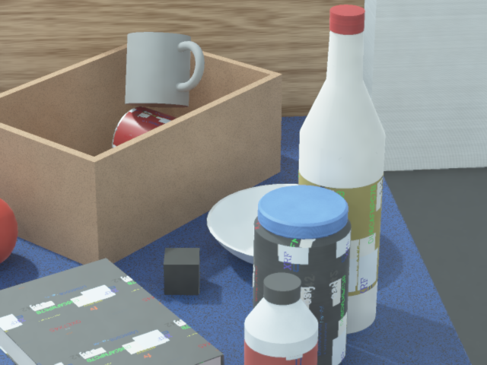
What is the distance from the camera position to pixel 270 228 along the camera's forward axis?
117.8 centimetres

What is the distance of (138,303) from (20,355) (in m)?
0.123

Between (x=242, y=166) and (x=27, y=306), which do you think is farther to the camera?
(x=242, y=166)

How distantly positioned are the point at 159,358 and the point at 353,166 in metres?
0.237

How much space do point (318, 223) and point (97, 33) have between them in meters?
0.629

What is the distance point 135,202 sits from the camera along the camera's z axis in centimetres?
141.6

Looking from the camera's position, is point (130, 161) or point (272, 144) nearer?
point (130, 161)

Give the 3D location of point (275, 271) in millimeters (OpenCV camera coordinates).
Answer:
(27, 75, 1186)

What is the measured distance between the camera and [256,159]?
1566mm

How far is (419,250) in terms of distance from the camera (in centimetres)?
300.0

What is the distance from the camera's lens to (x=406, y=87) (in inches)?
128.37

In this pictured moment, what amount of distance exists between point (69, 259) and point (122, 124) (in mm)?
206

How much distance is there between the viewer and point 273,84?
1.553 meters

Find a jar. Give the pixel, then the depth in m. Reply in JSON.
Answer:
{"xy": [310, 253], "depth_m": 1.171}

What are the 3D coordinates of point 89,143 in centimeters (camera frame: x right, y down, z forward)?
(-17.9, -4.5, 162.8)

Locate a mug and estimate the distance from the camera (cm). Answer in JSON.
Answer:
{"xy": [161, 69], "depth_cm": 152.7}

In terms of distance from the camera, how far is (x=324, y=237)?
1.174 metres

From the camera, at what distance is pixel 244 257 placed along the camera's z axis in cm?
137.1
